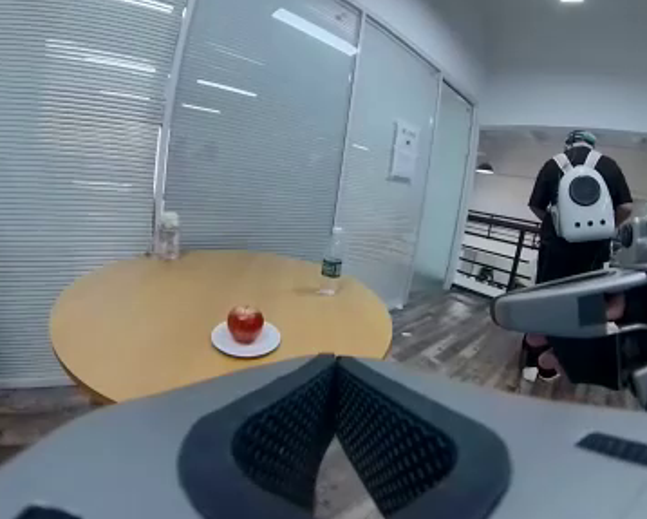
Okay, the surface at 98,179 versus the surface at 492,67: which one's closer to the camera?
surface at 98,179
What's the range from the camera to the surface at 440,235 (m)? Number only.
2.91
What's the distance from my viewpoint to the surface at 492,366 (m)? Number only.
1.69
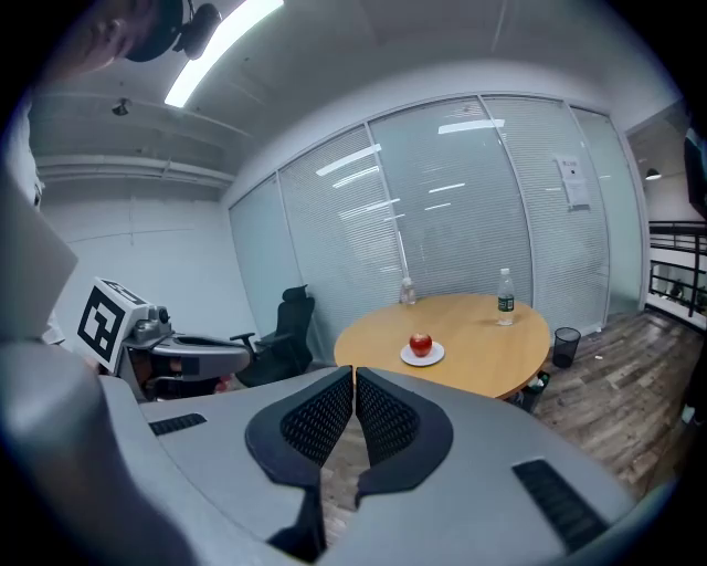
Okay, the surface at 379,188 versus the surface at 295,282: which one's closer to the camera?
surface at 379,188
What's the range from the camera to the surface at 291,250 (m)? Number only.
1.70
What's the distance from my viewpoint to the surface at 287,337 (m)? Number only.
1.17
